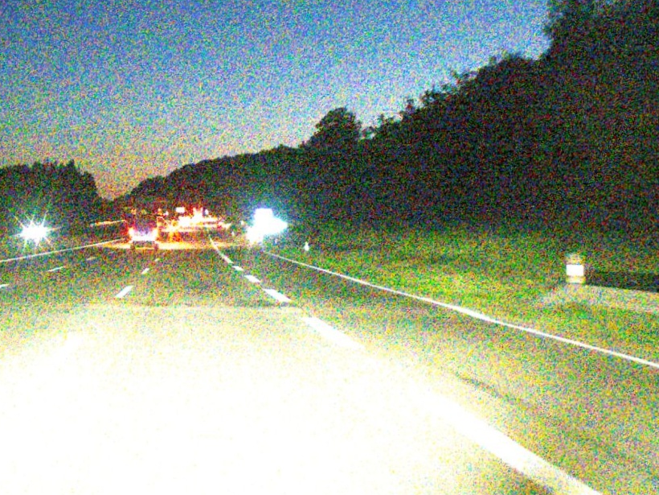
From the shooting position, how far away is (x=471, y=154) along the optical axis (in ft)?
180

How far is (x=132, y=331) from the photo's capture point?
20587 millimetres

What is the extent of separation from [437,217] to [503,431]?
46222 mm

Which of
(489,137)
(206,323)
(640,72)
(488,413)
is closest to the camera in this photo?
(488,413)

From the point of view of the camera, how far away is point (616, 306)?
22894 millimetres

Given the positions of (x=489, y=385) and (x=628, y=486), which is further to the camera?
(x=489, y=385)

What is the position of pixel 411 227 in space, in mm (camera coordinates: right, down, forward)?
(3886, -938, 63308)

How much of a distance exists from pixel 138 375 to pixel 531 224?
105 feet

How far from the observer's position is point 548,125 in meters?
45.8

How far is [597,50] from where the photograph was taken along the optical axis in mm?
53348

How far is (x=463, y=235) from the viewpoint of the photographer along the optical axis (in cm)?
5235

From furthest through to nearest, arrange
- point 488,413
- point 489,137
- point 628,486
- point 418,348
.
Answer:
point 489,137 → point 418,348 → point 488,413 → point 628,486

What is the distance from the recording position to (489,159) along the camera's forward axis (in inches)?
2142

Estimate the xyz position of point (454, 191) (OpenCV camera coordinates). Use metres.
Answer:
(5.23, -2.28, 55.58)

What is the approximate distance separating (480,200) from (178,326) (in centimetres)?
3368

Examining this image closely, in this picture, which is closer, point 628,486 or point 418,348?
point 628,486

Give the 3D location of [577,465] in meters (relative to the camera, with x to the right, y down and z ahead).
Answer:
(1.70, 1.43, 9.20)

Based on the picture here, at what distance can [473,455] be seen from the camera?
9547 mm

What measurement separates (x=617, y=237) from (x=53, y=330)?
17.9 meters

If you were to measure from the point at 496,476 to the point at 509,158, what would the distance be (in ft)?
135

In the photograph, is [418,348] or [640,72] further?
[640,72]

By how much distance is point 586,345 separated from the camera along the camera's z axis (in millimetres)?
19005

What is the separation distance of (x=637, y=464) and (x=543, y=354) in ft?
27.1
